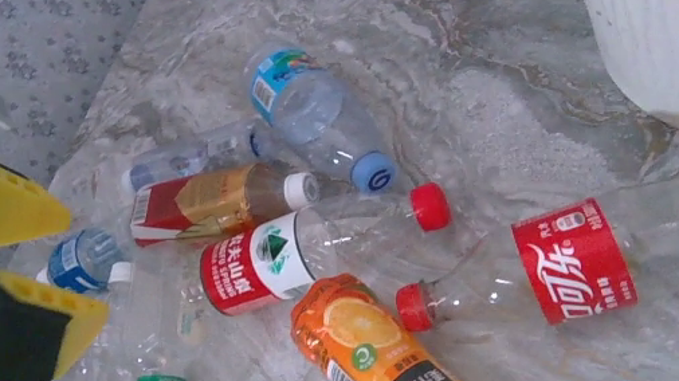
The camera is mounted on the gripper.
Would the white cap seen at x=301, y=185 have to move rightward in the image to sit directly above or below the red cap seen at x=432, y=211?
Yes

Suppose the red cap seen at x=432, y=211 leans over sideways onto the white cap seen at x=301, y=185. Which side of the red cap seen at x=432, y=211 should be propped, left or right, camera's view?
Left

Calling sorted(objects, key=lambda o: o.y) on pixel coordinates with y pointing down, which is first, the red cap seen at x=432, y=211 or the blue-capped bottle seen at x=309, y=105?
The blue-capped bottle

